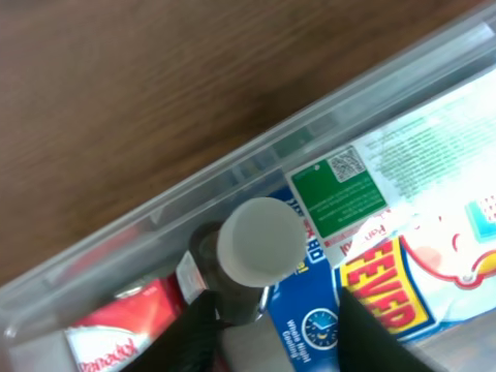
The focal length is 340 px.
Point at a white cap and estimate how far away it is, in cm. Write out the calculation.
Pixel: (261, 241)
Edge pixels: (261, 197), (261, 286)
Apparent size = 286 − 197 = 89 px
Actual size ≈ 3.2 cm
Depth = focal length × actual size / apparent size = 340 × 3.2 / 89 = 12.2 cm
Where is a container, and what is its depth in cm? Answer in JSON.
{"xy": [2, 336], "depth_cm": 16.4}
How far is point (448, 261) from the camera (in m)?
0.17
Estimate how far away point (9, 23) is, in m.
0.28
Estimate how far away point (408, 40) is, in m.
0.22
